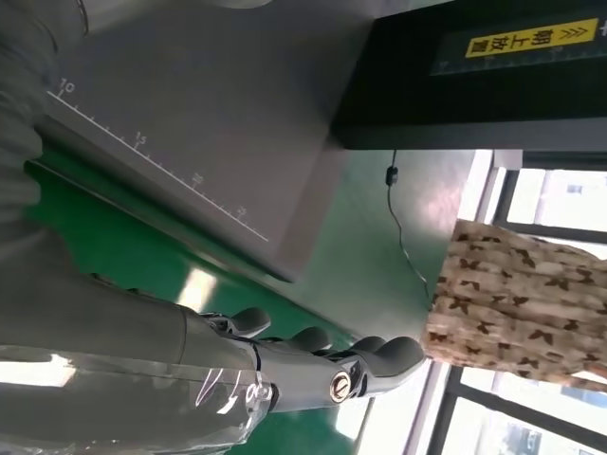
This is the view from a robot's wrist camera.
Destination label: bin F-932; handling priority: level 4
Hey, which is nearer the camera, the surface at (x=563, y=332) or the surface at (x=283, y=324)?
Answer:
the surface at (x=283, y=324)
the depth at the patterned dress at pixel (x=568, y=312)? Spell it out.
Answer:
seventy-two centimetres
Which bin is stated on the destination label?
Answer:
Bin F-932
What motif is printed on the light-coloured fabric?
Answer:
Dark brown butterfly-like shapes
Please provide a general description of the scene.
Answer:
A grey robotic arm with a multi-fingered hand extends beside a work surface, and a piece of printed fabric is visible near its fingertips. A black object bearing a yellow label and a thin cable are also in view. Bright windows appear in the background.
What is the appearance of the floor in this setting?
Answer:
Glossy and green
